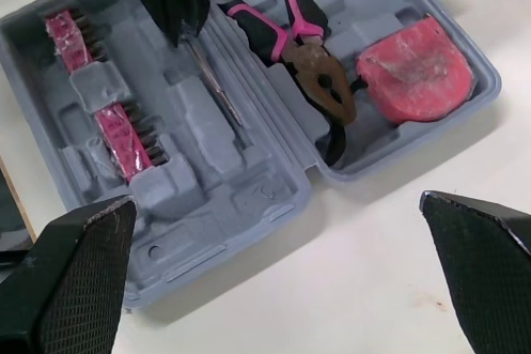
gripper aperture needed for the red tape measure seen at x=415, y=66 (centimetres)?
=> 6 cm
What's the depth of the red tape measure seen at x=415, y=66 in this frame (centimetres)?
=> 24 cm
